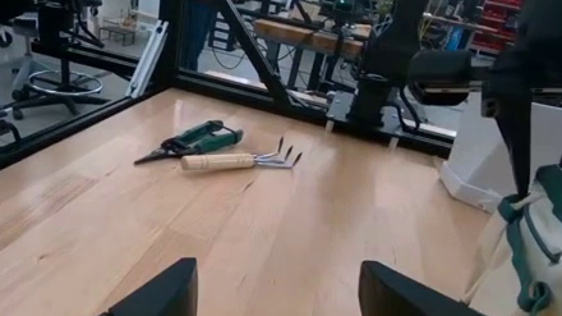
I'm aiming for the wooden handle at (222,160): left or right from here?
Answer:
For the wooden handle at (222,160), it's left.
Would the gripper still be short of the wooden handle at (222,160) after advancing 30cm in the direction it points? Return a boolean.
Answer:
true
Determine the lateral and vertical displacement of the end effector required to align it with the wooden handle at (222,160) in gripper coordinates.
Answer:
Move 3.7cm left and 6.4cm down.
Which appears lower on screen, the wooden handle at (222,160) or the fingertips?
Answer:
The fingertips are lower in the image.
